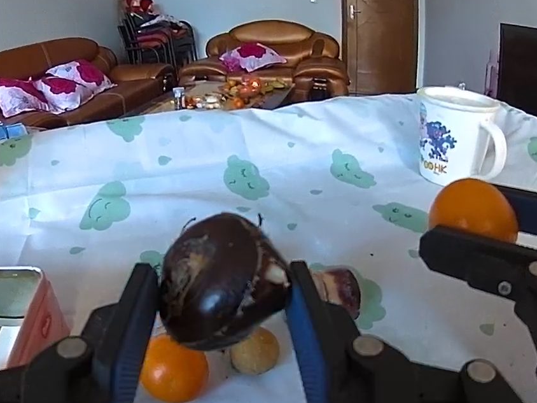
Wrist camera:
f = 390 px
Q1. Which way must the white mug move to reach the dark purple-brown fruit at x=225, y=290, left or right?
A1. left

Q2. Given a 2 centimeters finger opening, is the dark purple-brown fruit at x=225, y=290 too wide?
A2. yes

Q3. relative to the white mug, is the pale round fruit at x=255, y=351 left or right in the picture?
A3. left

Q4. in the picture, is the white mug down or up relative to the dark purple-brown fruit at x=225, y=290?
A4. up

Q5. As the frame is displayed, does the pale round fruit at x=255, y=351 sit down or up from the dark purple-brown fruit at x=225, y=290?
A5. down

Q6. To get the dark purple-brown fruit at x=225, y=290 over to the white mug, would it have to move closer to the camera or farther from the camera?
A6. farther

